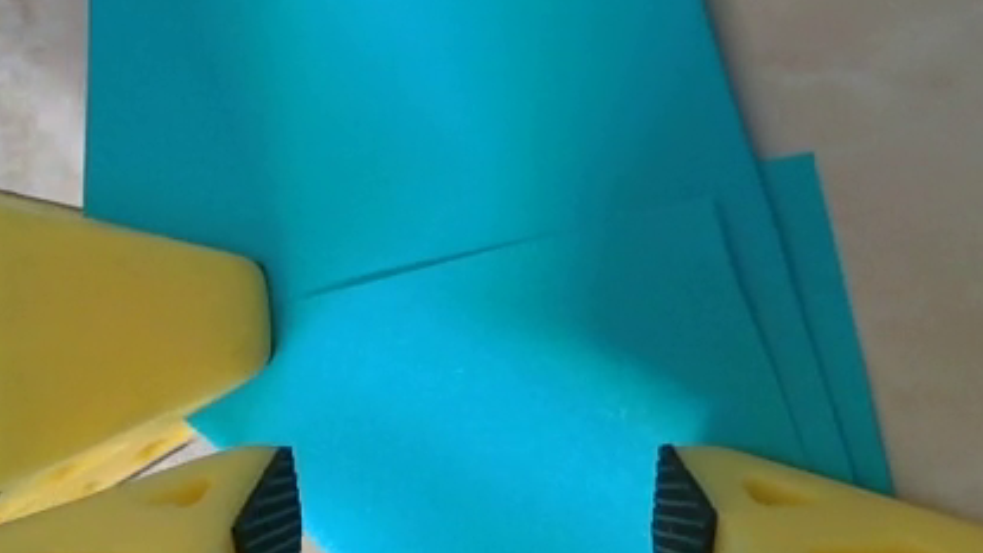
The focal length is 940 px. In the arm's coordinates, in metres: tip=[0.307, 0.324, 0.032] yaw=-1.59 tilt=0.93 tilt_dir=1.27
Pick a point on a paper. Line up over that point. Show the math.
Paper: pixel (402, 34)
Where the gripper would land: (616, 426)
Offset right in the picture ~ -0.035 m
Offset up in the picture ~ 0.041 m
Picture right, in the arm's axes = (cos(yaw), sin(yaw)) = (cos(-1.59), sin(-1.59)) = (-0.019, -1.000)
Picture up, in the arm's axes = (-sin(yaw), cos(yaw)) = (1.000, -0.019)
Move = offset right * picture right + offset up * picture up = -0.035 * (-0.019, -1.000) + 0.041 * (1.000, -0.019) = (0.042, 0.034) m
Target = tip + move = (0.307, 0.324) + (0.042, 0.034) = (0.349, 0.358) m
Distance to move = sqrt(0.042**2 + 0.034**2) = 0.054 m
Lined up to begin with (within 0.02 m)? 0.054 >= 0.02, so no
